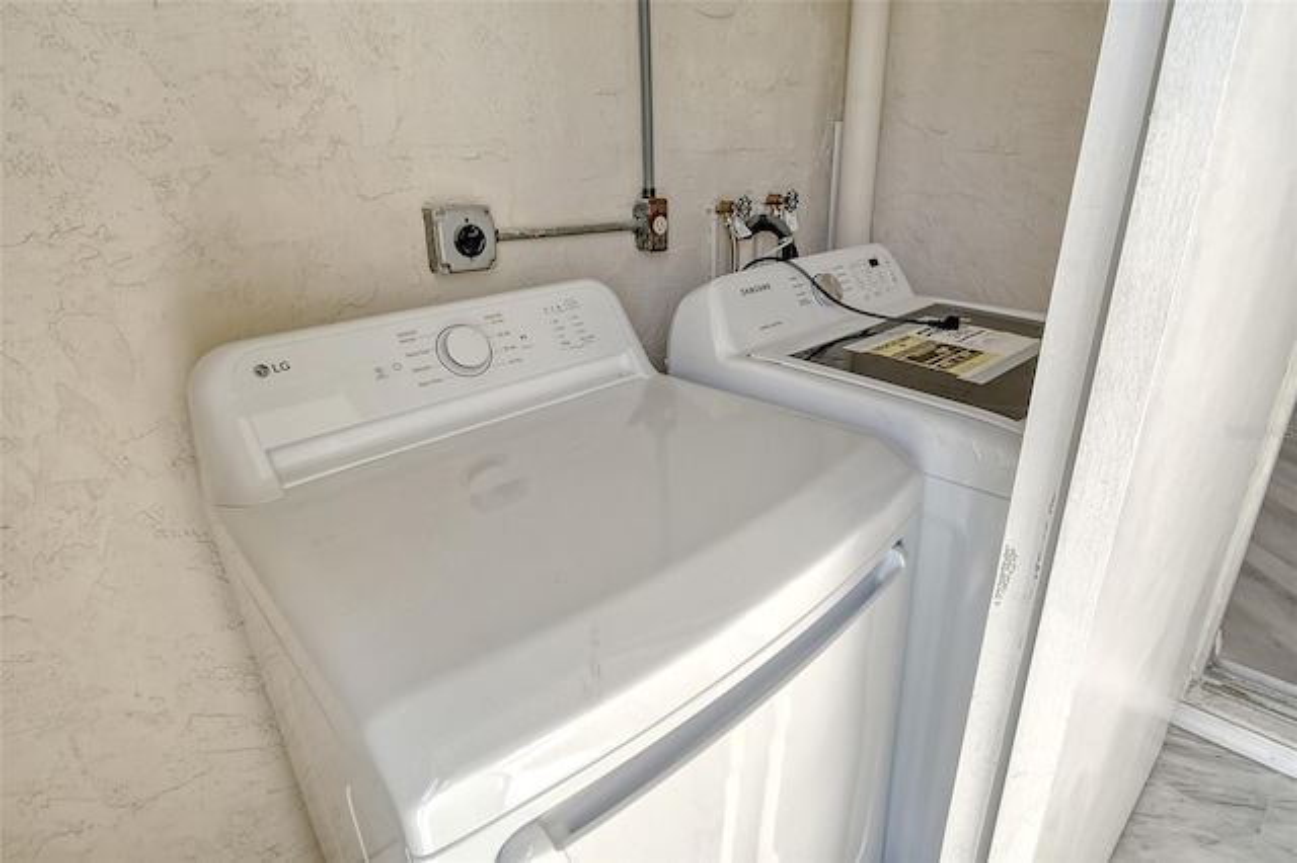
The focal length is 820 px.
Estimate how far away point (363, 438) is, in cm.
110.7
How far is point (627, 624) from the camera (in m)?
0.77
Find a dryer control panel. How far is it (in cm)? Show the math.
Position in the image: (396, 381)
Endpoints: (197, 434), (627, 325)
Size in the image = sqrt((627 - 197)**2 + (434 - 325)**2) = 444 px
True size ~ 62.0 cm
Depth = focal length * true size / size in the image = 820 * 62.0 / 444 = 114.5 cm
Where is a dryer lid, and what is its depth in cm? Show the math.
Position in the image: (558, 584)
Endpoints: (302, 669), (910, 468)
Size in the image = sqrt((910 - 302)**2 + (669 - 468)**2) = 640 px
True size ~ 66.1 cm
Depth = focal length * true size / size in the image = 820 * 66.1 / 640 = 84.7 cm
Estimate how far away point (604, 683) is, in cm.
72.2
